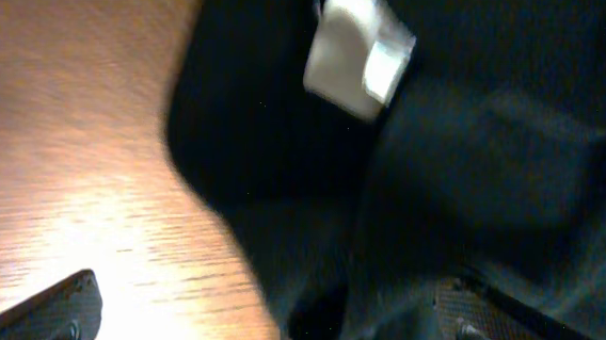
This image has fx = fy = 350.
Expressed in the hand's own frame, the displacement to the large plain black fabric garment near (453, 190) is 0.069 m to the right, 0.007 m up and 0.040 m forward.
